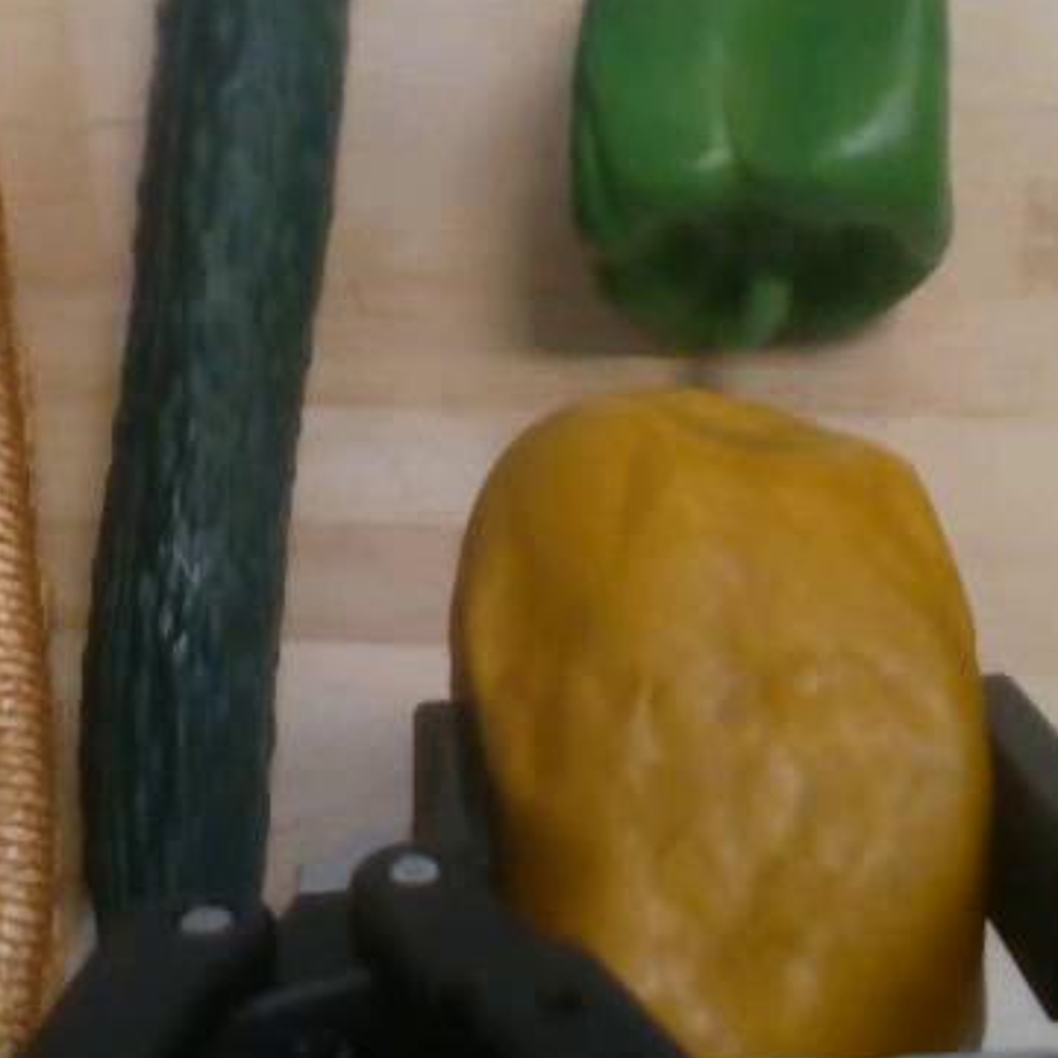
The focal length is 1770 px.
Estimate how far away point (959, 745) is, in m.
0.158
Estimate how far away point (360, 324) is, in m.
0.360
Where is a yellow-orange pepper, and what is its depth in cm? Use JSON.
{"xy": [718, 677], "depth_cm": 15.8}
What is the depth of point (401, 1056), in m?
0.127
